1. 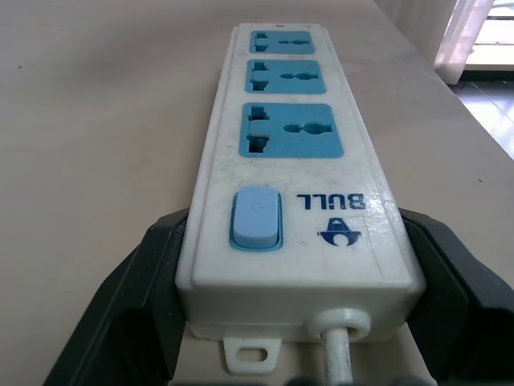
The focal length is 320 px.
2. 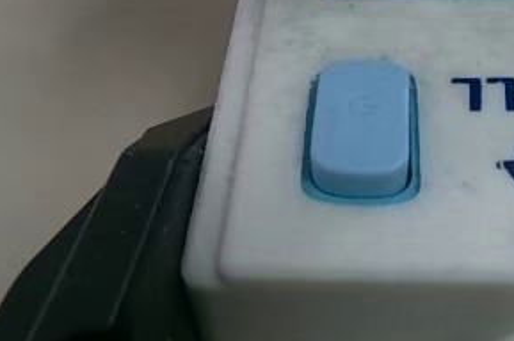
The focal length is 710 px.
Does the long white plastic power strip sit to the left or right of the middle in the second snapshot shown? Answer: Right.
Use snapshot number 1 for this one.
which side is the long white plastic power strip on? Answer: Right.
